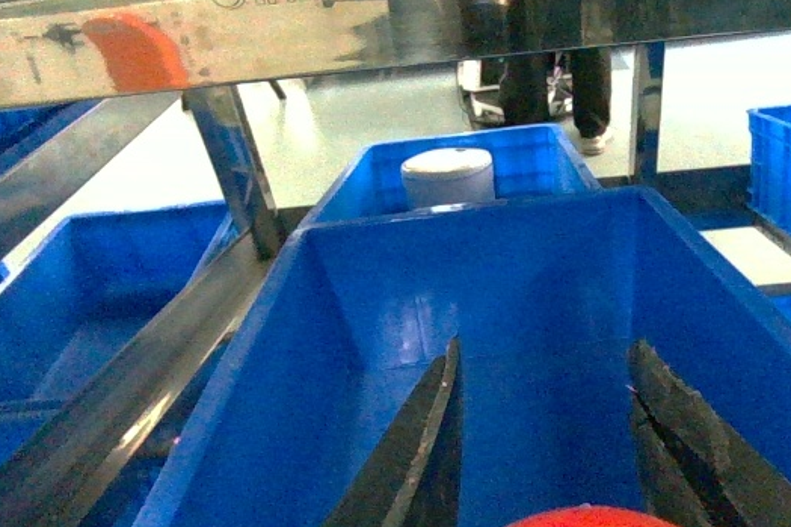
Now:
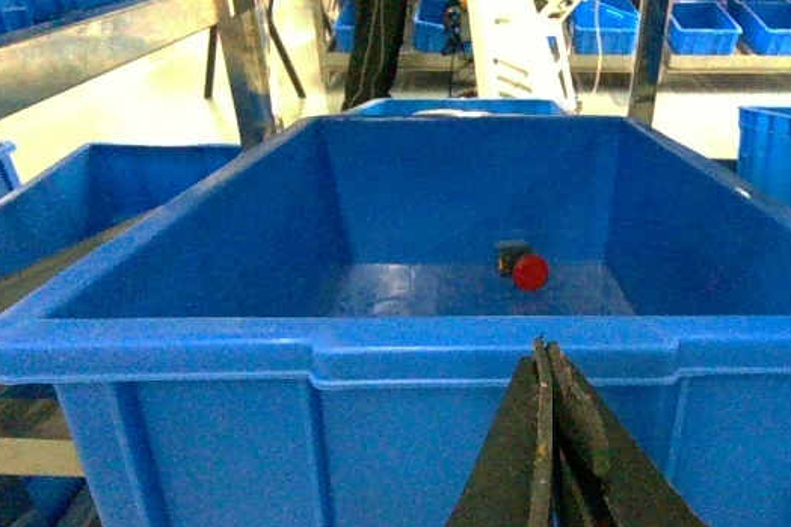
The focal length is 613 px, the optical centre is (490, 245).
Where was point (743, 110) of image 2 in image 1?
[753, 116]
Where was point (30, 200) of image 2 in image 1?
[19, 292]
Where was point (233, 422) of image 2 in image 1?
out of view
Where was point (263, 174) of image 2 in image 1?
[262, 355]
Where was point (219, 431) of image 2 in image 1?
out of view
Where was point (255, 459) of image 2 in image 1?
out of view
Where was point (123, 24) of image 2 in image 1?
[82, 136]
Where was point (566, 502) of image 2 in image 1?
on the gripper
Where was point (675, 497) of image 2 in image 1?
on the gripper
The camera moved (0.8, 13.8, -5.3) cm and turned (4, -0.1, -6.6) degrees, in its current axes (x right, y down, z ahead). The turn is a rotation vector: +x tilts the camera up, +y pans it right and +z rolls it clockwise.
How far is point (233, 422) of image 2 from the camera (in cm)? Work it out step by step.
Same point in image 1: out of view, so can't triangulate
Depth by eye: about 21.6 cm
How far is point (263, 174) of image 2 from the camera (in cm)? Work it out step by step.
Same point in image 1: (262, 355)
Lens distortion: small
With the camera's turn undone = (262, 355) rotated by (-4, 0.1, 6.6) degrees = (246, 372)
Parallax in y = 372 - 174 = 198 px
Pixels from centre = 372 - 245 = 127 px
Depth = (focal length * move down - pixels from centre * move ahead) / parallax = (613 * 13.8 - 127 * (-5.3)) / 198 = (8459.4 - (-673.1)) / 198 = 9132.5 / 198 = 46.1 cm
